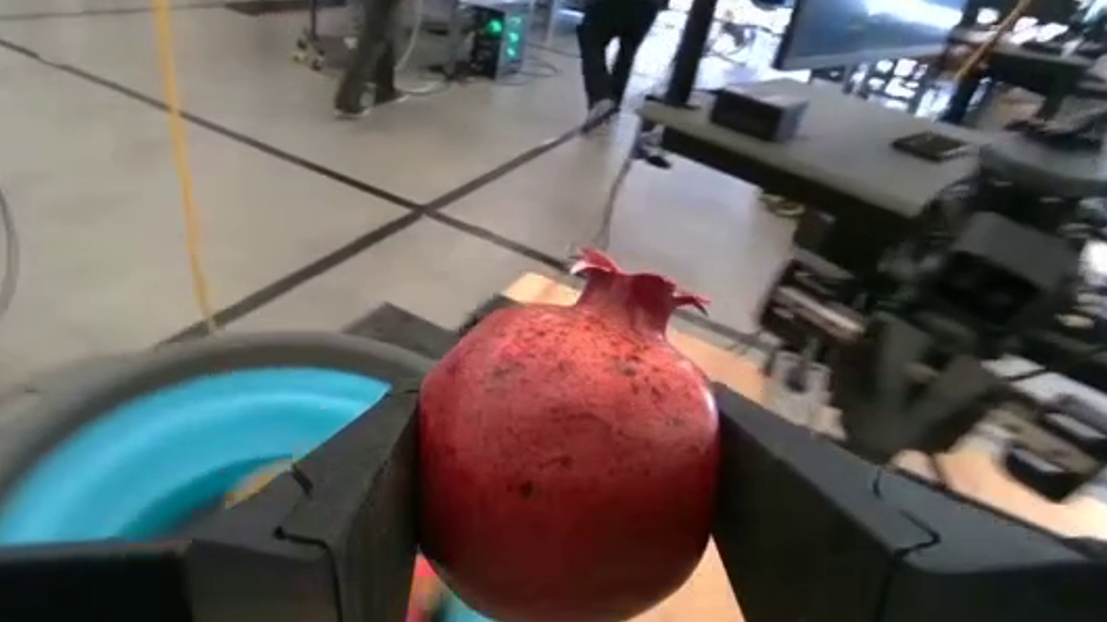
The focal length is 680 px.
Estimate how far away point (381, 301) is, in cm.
228.2
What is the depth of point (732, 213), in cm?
341.2
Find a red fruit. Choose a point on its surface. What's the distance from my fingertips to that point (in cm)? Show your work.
Where the fingertips would meet: pixel (560, 408), depth ≈ 11.0 cm
Red fruit: pixel (564, 399), depth ≈ 8.6 cm
Forward = object depth − fingertip depth = 8.6 − 11.0 = -2.4 cm
Right of the fingertips ≈ -0.2 cm
Down from the fingertips ≈ -0.5 cm
Total distance = √(forward² + right² + down²) = √((-2.4)² + (-0.2)² + (-0.5)²) = 2.5 cm
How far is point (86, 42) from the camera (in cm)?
413.9
